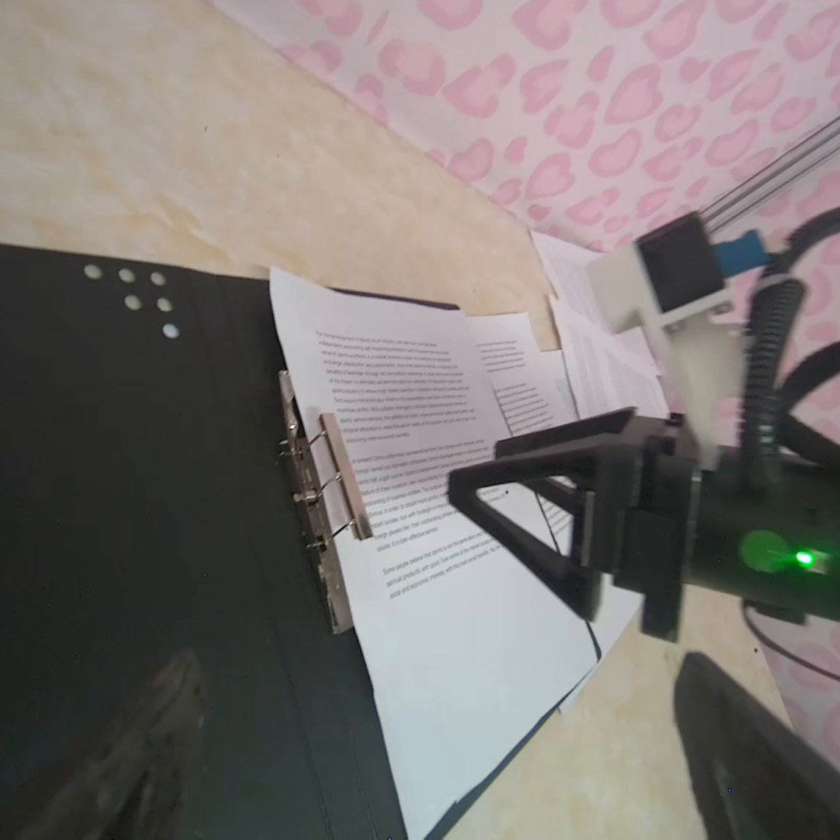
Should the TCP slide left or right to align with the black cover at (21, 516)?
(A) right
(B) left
B

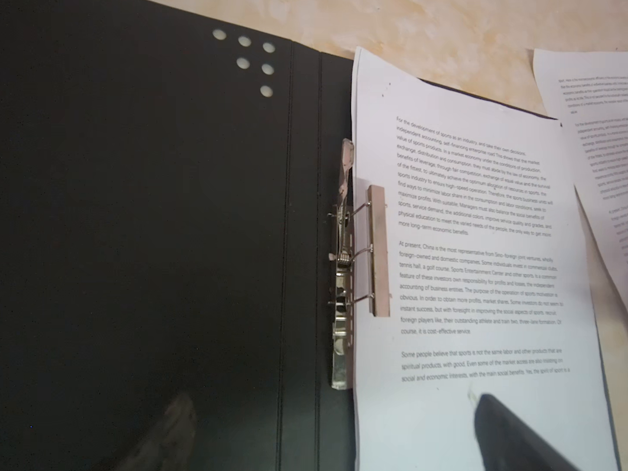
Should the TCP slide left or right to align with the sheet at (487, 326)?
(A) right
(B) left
A

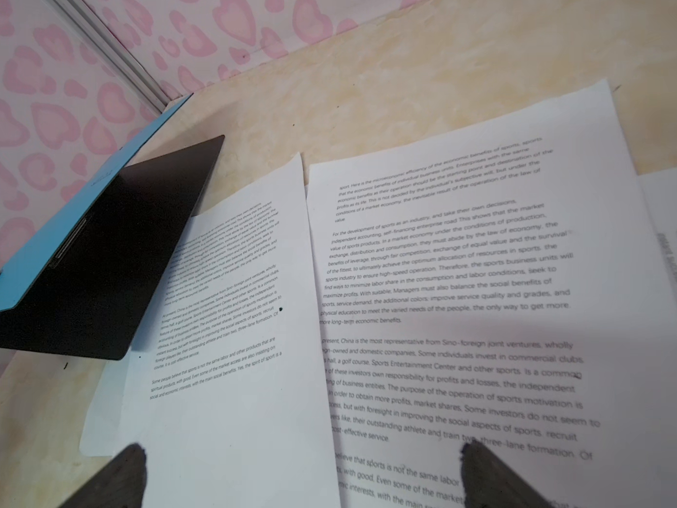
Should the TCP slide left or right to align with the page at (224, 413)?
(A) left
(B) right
A

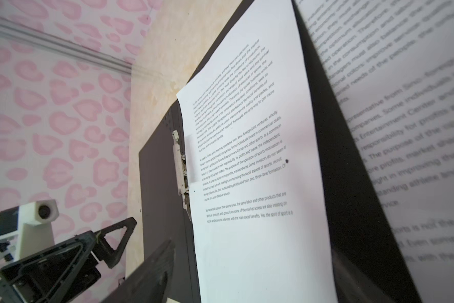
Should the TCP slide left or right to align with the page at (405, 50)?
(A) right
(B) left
A

